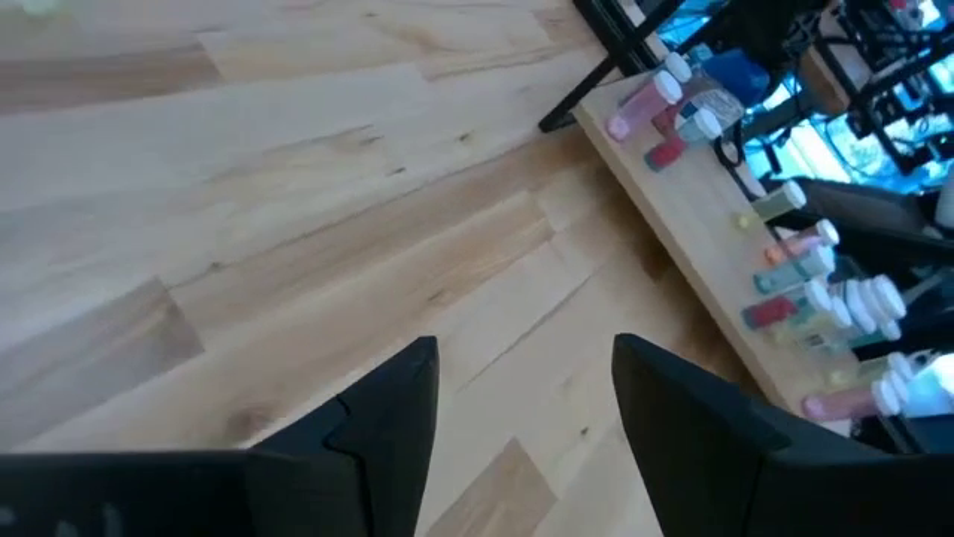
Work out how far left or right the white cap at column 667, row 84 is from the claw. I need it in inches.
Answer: Looks like 5.2 inches to the right.
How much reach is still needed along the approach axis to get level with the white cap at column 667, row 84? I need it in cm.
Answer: Roughly 30.6 centimetres.
